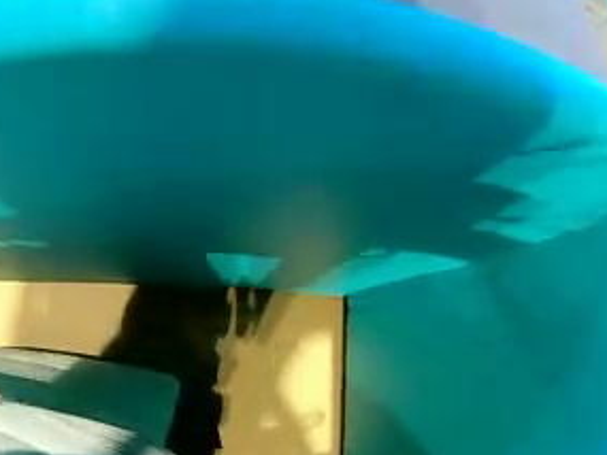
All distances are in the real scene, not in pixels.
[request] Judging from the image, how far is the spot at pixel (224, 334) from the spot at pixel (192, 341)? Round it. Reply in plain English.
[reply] Going straight from the spot at pixel (224, 334) to the spot at pixel (192, 341) covers 1cm.
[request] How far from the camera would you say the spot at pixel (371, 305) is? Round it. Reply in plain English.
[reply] From the lens, the spot at pixel (371, 305) is about 15cm away.
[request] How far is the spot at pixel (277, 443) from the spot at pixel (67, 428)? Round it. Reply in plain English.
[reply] Taking depth into account, the spot at pixel (277, 443) and the spot at pixel (67, 428) are 10cm apart.
